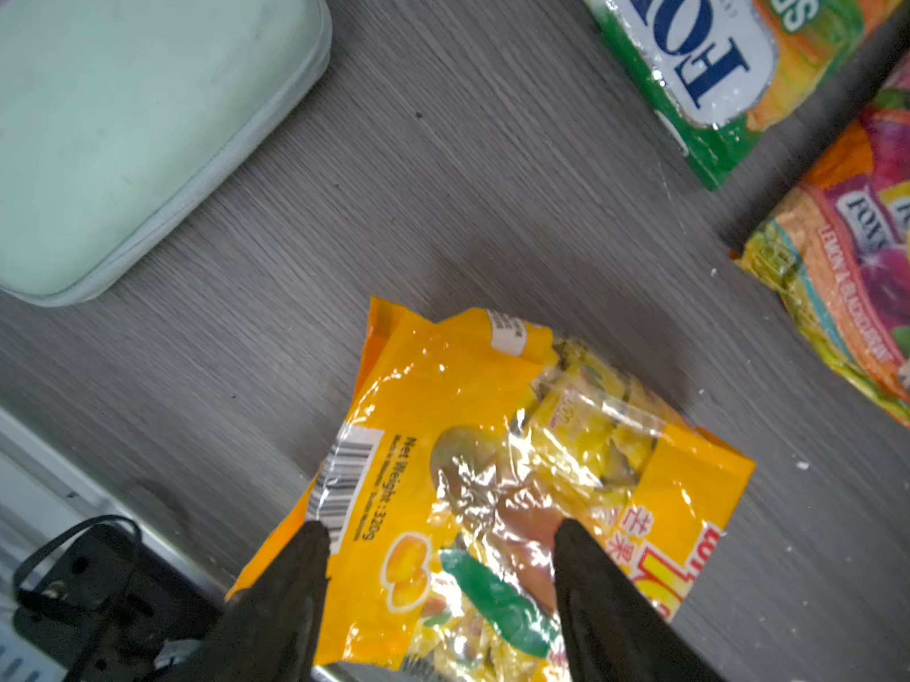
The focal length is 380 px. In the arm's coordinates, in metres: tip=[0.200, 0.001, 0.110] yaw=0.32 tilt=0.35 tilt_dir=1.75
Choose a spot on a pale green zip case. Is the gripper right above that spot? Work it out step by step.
Pale green zip case: at (83, 136)
Spot straight below the gripper: (427, 463)
Error right in the image ≈ -0.124 m
Error up in the image ≈ 0.110 m
Image right, in the arm's axes = (cos(yaw), sin(yaw)) = (cos(0.32), sin(0.32)) = (0.949, 0.315)
Image up, in the arm's axes = (-sin(yaw), cos(yaw)) = (-0.315, 0.949)
Move = error right · image right + error up · image up = -0.124 · (0.949, 0.315) + 0.110 · (-0.315, 0.949) = (-0.152, 0.065) m
New position = tip + move = (0.200, 0.001) + (-0.152, 0.065) = (0.048, 0.066) m
Distance to move = √((-0.152)² + 0.065²) = 0.165 m
Lined up (within 0.02 m)? 0.165 ≥ 0.02, so no
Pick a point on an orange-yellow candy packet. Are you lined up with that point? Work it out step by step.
Orange-yellow candy packet: at (468, 402)
Spot straight below the gripper: (427, 463)
Error right in the image ≈ 0.015 m
Error up in the image ≈ 0.022 m
Image right, in the arm's axes = (cos(yaw), sin(yaw)) = (cos(0.32), sin(0.32)) = (0.949, 0.315)
Image up, in the arm's axes = (-sin(yaw), cos(yaw)) = (-0.315, 0.949)
Move = error right · image right + error up · image up = 0.015 · (0.949, 0.315) + 0.022 · (-0.315, 0.949) = (0.007, 0.026) m
New position = tip + move = (0.200, 0.001) + (0.007, 0.026) = (0.207, 0.027) m
Distance to move = √(0.007² + 0.026²) = 0.027 m
Lined up (within 0.02 m)? 0.027 ≥ 0.02, so no
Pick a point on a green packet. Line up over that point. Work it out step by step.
Green packet: at (704, 78)
Spot straight below the gripper: (427, 463)
Error right in the image ≈ 0.113 m
Error up in the image ≈ 0.135 m
Image right, in the arm's axes = (cos(yaw), sin(yaw)) = (cos(0.32), sin(0.32)) = (0.949, 0.315)
Image up, in the arm's axes = (-sin(yaw), cos(yaw)) = (-0.315, 0.949)
Move = error right · image right + error up · image up = 0.113 · (0.949, 0.315) + 0.135 · (-0.315, 0.949) = (0.065, 0.164) m
New position = tip + move = (0.200, 0.001) + (0.065, 0.164) = (0.265, 0.165) m
Distance to move = √(0.065² + 0.164²) = 0.176 m
Lined up to begin with (within 0.02 m)? 0.176 ≥ 0.02, so no
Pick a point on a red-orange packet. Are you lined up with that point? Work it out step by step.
Red-orange packet: at (882, 278)
Spot straight below the gripper: (427, 463)
Error right in the image ≈ 0.198 m
Error up in the image ≈ 0.060 m
Image right, in the arm's axes = (cos(yaw), sin(yaw)) = (cos(0.32), sin(0.32)) = (0.949, 0.315)
Image up, in the arm's axes = (-sin(yaw), cos(yaw)) = (-0.315, 0.949)
Move = error right · image right + error up · image up = 0.198 · (0.949, 0.315) + 0.060 · (-0.315, 0.949) = (0.169, 0.119) m
New position = tip + move = (0.200, 0.001) + (0.169, 0.119) = (0.369, 0.120) m
Distance to move = √(0.169² + 0.119²) = 0.207 m
Lined up (within 0.02 m)? 0.207 ≥ 0.02, so no
